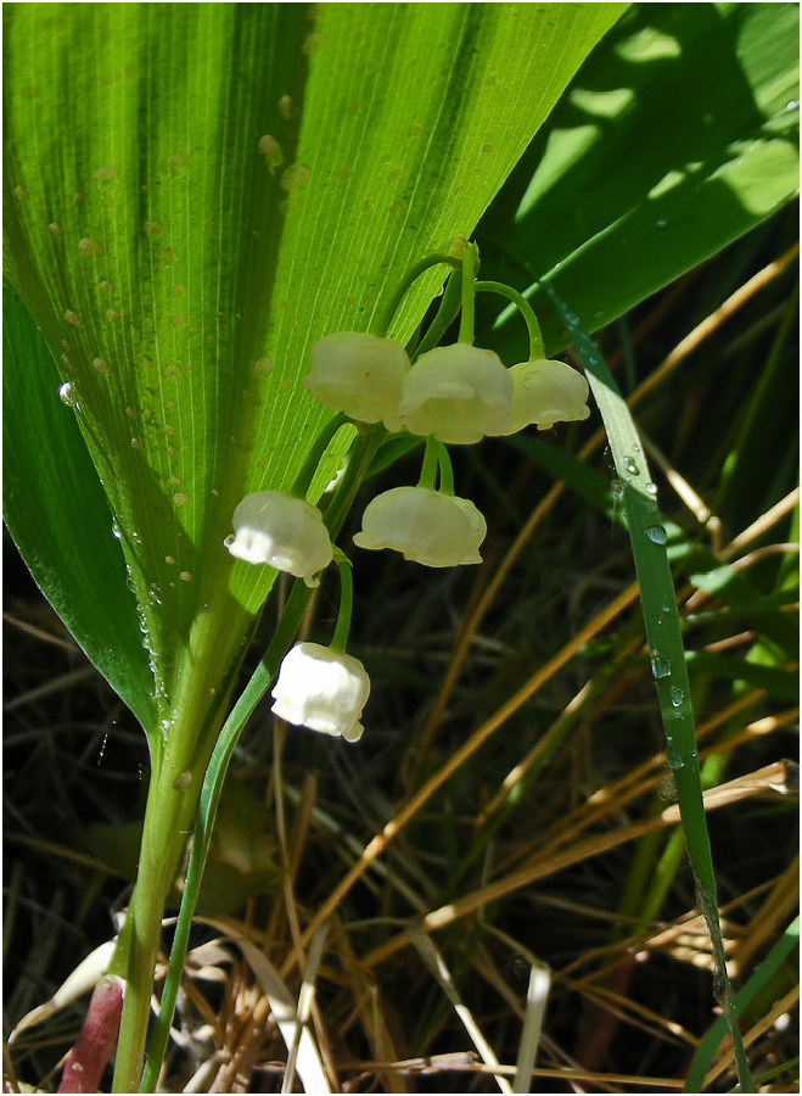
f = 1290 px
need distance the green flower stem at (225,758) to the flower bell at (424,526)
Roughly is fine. about 1 inch
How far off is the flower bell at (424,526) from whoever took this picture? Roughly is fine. about 4 inches
